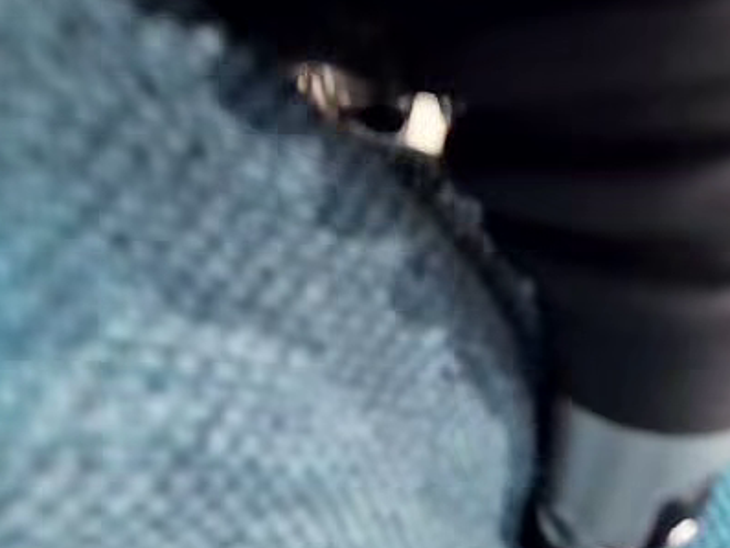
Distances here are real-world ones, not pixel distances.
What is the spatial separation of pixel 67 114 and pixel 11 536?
0.067 m

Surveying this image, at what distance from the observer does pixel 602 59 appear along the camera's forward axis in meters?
0.097

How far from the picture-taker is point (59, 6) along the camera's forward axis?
97 mm

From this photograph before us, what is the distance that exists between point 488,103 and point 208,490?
0.078 m

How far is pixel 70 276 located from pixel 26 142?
0.022 metres

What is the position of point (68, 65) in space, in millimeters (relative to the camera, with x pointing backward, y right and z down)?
(-97, -49, -34)

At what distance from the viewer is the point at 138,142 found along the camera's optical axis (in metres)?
0.101

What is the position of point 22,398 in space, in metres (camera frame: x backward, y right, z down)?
(-0.078, -0.050, 0.018)

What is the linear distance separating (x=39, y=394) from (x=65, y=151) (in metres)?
0.040

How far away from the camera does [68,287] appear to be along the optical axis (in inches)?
3.42

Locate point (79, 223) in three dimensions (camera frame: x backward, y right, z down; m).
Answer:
(-0.091, -0.047, -0.008)

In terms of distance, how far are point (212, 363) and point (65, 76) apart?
2.09 inches

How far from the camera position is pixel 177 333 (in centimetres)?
9.4

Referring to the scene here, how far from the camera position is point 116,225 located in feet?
0.311

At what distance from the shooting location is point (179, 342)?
94 mm

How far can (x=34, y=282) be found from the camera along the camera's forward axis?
84mm

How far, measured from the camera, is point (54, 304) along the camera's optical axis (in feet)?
0.278
